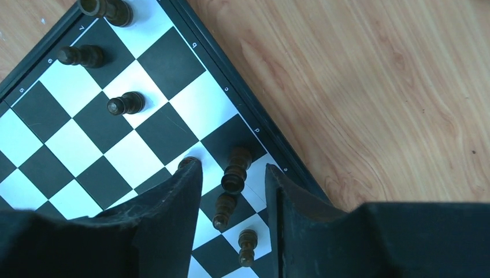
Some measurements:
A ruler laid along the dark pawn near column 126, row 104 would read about 0.03 m.
